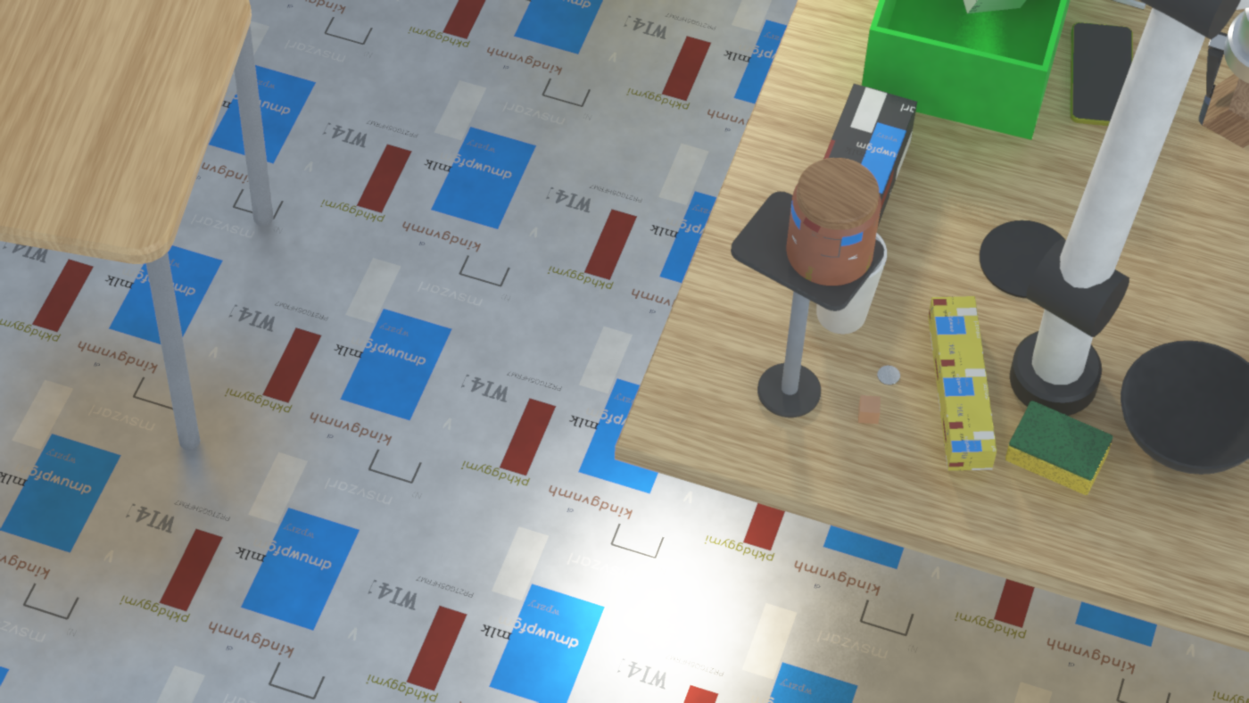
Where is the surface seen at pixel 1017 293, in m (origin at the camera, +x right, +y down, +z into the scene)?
(0.426, -0.062, 3.188)

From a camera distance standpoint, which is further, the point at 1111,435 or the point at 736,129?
the point at 736,129

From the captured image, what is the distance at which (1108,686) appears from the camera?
3.750 metres

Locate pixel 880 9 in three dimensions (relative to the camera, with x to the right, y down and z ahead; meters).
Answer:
(0.283, -0.379, 3.258)

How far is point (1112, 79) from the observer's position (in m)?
3.355

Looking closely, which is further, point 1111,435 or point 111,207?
point 111,207

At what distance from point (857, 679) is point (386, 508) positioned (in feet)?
2.156

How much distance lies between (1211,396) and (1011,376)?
8.37 inches

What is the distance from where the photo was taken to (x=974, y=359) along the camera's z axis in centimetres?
309.7

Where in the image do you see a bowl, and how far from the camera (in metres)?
(1189, 406), 3.111 metres

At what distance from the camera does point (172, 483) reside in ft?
12.740

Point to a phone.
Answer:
(1098, 70)

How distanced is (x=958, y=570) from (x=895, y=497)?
0.823 meters

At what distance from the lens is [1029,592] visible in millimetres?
3824

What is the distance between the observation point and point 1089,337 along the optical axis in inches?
119.25

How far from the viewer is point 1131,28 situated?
3410 millimetres

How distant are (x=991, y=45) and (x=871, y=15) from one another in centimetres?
14.4

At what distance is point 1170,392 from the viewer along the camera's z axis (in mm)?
3114
